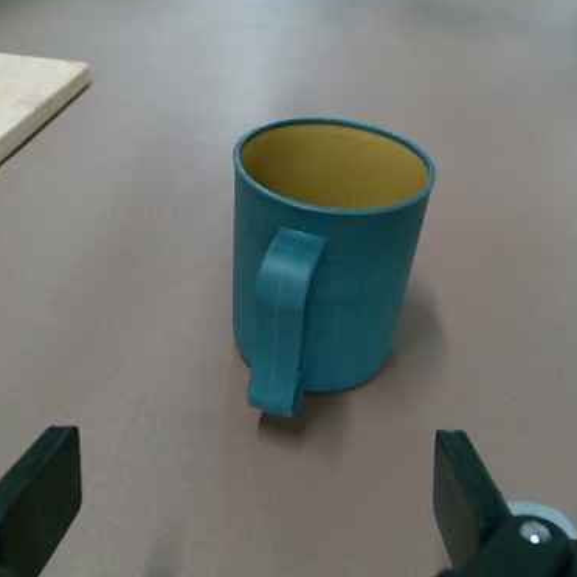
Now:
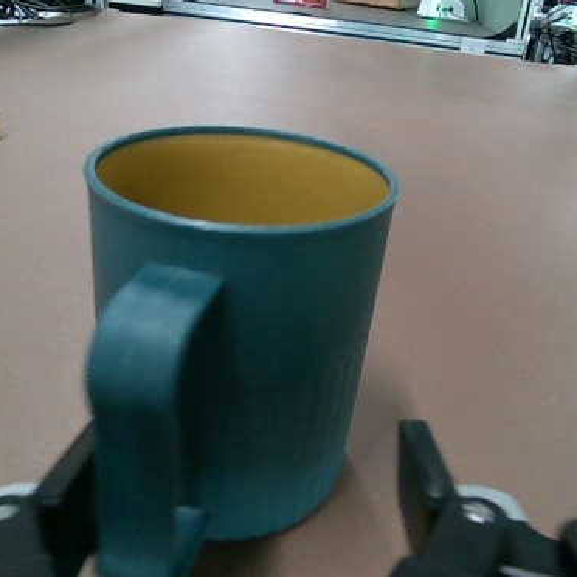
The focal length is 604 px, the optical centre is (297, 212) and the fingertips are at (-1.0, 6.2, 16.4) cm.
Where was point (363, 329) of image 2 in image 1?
[407, 269]
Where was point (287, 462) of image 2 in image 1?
[357, 348]
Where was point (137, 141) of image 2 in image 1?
[261, 133]
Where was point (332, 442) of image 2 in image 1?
[384, 335]
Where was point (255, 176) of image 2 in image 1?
[340, 161]
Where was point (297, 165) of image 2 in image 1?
[368, 152]
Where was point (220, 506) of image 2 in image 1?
[314, 370]
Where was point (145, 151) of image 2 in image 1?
[268, 141]
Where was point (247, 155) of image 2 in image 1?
[334, 144]
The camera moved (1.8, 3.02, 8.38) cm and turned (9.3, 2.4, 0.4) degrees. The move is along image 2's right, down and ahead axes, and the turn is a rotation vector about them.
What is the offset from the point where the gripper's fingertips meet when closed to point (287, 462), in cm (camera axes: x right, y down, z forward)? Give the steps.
In image 1: (357, 348)
Lens distortion: small
With the camera's turn undone = (357, 348) rotated by (-9.3, -2.4, -0.4) degrees = (335, 455)
Shift in x = 335 - 287 = 48 px
Pixels from centre = 335 - 297 = 38 px
Depth = (focal length * move right - pixels from centre * move ahead) / shift = (604 * 1.8 - 38 * 8.38) / 48 = (1087.2 - 318.44) / 48 = 768.76 / 48 = 16.0 cm
Right of the camera = (x - centre x) * depth / focal length = (287 - 297) * 16.0 / 604 = -0.3 cm
Down from the camera = (y - centre y) * depth / focal length = (462 - 212) * 16.0 / 604 = 6.6 cm
Offset = (right, down, depth) - fingertips = (-0.3, 6.6, 16.0) - (-1.0, 6.2, 16.4) = (0.7, 0.4, -0.4) cm
Is that point where the fingertips would close? yes
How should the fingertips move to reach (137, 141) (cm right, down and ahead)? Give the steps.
In image 1: (261, 133)
Lens distortion: small
With the camera's turn undone = (261, 133) rotated by (-9.3, -2.4, -0.4) degrees = (236, 232)
Shift in x = 236 - 137 = 99 px
Pixels from centre = 236 - 297 = -61 px
Depth = (focal length * move right - pixels from centre * move ahead) / shift = (604 * 1.8 - (-61) * 8.38) / 99 = (1087.2 - (-511.18)) / 99 = 1598.38 / 99 = 16.1 cm
Right of the camera = (x - centre x) * depth / focal length = (137 - 297) * 16.1 / 604 = -4.3 cm
Down from the camera = (y - centre y) * depth / focal length = (141 - 212) * 16.1 / 604 = -1.9 cm
Offset = (right, down, depth) - fingertips = (-4.3, -1.9, 16.1) - (-1.0, 6.2, 16.4) = (-3.3, -8.1, -0.3) cm
Is that point where the fingertips would close? no
